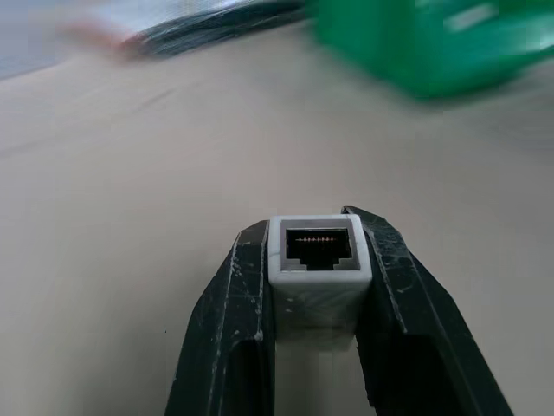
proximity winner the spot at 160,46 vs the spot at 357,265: spot at 357,265
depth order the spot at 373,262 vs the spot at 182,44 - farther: spot at 182,44
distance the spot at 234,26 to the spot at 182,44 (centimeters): 4
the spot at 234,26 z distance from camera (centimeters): 25
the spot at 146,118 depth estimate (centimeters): 19
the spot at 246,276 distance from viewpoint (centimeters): 7
